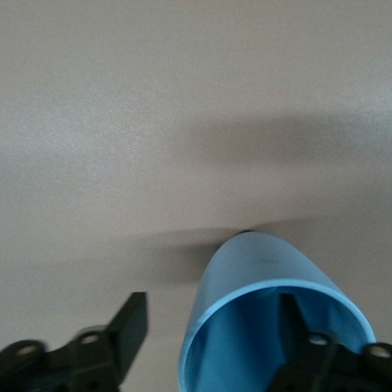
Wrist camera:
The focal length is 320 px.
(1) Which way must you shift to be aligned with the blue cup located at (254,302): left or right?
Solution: Right
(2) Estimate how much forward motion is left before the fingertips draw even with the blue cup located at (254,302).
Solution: 42 millimetres
